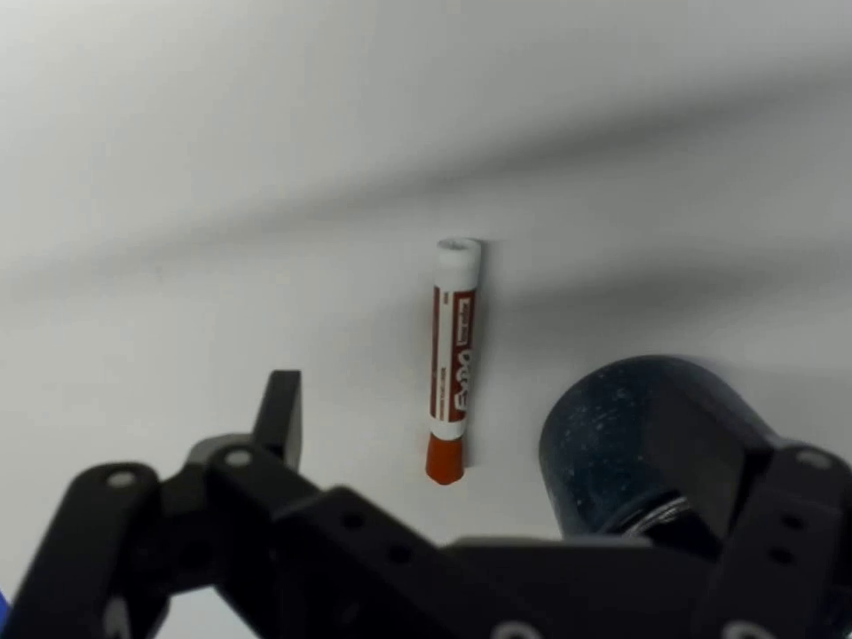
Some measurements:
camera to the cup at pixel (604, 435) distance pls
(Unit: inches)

~10.1 inches.

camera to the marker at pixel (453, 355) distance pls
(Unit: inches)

~11.1 inches.

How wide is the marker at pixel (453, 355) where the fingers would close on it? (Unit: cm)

~1.9 centimeters.

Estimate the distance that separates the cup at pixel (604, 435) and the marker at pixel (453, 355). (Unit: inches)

~2.7 inches.

